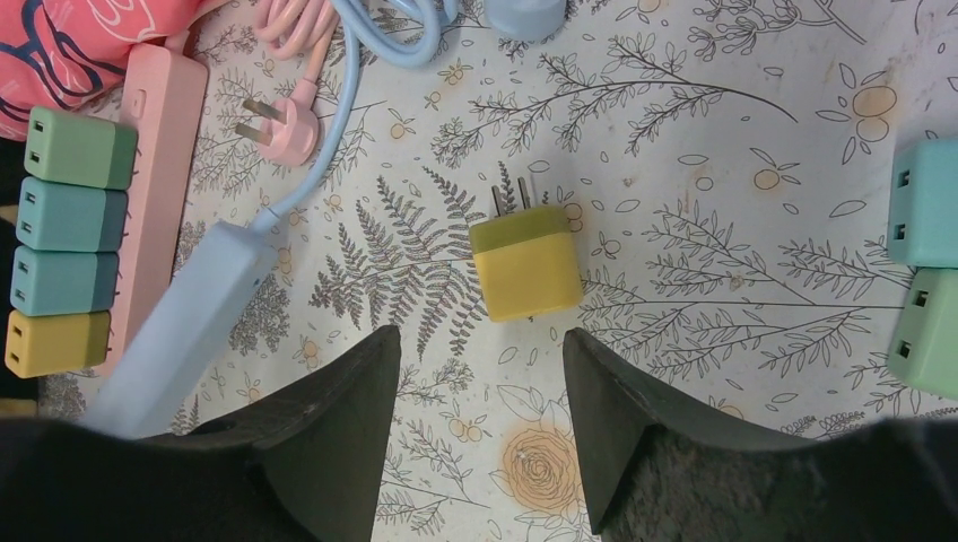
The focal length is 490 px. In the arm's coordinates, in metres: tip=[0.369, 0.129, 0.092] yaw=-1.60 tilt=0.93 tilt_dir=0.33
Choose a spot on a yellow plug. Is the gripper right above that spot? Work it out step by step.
Yellow plug: pixel (527, 261)
Spot straight below the gripper: (545, 316)
Gap right in the image ≈ -0.008 m
Gap up in the image ≈ 0.023 m
Image right, in the arm's axes = (cos(yaw), sin(yaw)) = (cos(-1.60), sin(-1.60)) = (-0.029, -1.000)
Image up, in the arm's axes = (-sin(yaw), cos(yaw)) = (1.000, -0.029)
Move = gap right × image right + gap up × image up = -0.008 × (-0.029, -1.000) + 0.023 × (1.000, -0.029) = (0.023, 0.007) m
New position = tip + move = (0.369, 0.129) + (0.023, 0.007) = (0.392, 0.136) m
Length of the move = √(0.023² + 0.007²) = 0.024 m
Lined up (within 0.02 m)? 0.024 ≥ 0.02, so no
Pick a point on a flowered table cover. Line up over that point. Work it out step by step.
Flowered table cover: pixel (700, 136)
Spot straight below the gripper: (545, 316)
Gap right in the image ≈ 0.059 m
Gap up in the image ≈ 0.074 m
Image right, in the arm's axes = (cos(yaw), sin(yaw)) = (cos(-1.60), sin(-1.60)) = (-0.029, -1.000)
Image up, in the arm's axes = (-sin(yaw), cos(yaw)) = (1.000, -0.029)
Move = gap right × image right + gap up × image up = 0.059 × (-0.029, -1.000) + 0.074 × (1.000, -0.029) = (0.072, -0.061) m
New position = tip + move = (0.369, 0.129) + (0.072, -0.061) = (0.441, 0.068) m
Length of the move = √(0.072² + (-0.061)²) = 0.094 m
Lined up to begin with (within 0.02 m)? 0.094 ≥ 0.02, so no
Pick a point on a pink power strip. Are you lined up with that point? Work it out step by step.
Pink power strip: pixel (158, 147)
Spot straight below the gripper: (545, 316)
Gap right in the image ≈ -0.255 m
Gap up in the image ≈ 0.099 m
Image right, in the arm's axes = (cos(yaw), sin(yaw)) = (cos(-1.60), sin(-1.60)) = (-0.029, -1.000)
Image up, in the arm's axes = (-sin(yaw), cos(yaw)) = (1.000, -0.029)
Move = gap right × image right + gap up × image up = -0.255 × (-0.029, -1.000) + 0.099 × (1.000, -0.029) = (0.106, 0.252) m
New position = tip + move = (0.369, 0.129) + (0.106, 0.252) = (0.475, 0.381) m
Length of the move = √(0.106² + 0.252²) = 0.273 m
Lined up (within 0.02 m)? 0.273 ≥ 0.02, so no
